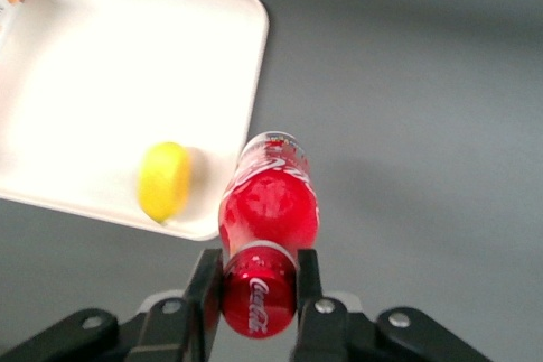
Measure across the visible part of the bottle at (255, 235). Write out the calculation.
True span ≈ 4.2 cm
Opposite edges: (219, 235), (316, 235)
Span in the image = 316 - 219 = 97 px
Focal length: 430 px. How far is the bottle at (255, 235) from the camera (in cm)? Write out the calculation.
Depth = focal length · true span / span in the image = 430 · 4.2 / 97 = 18.6 cm
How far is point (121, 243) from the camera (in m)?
0.474
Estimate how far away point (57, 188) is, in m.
0.474
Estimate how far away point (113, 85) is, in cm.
46.7
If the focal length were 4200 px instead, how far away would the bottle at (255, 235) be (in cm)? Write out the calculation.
Depth = focal length · true span / span in the image = 4200 · 4.2 / 97 = 181.9 cm
